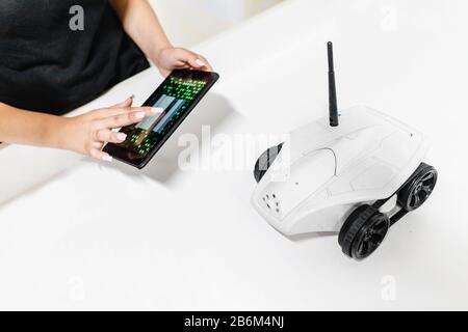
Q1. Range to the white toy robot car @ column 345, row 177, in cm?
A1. 98.3

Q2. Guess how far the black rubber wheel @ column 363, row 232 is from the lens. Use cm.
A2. 97.5

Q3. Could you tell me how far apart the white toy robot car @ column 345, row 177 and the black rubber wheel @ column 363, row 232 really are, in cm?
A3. 8.0

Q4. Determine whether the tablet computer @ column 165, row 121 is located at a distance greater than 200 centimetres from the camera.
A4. No

